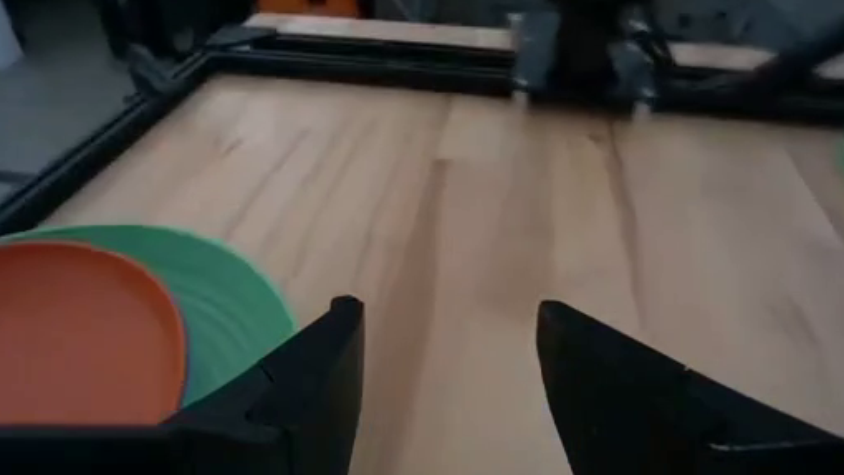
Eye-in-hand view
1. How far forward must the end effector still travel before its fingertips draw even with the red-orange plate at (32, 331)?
13.6 centimetres
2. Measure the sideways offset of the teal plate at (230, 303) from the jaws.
10.4 centimetres left
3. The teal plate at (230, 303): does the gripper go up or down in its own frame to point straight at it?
down
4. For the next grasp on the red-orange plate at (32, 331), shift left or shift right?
left
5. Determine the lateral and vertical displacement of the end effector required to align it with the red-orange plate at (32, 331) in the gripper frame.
20.1 centimetres left, 8.0 centimetres down
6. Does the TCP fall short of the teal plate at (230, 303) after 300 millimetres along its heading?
no
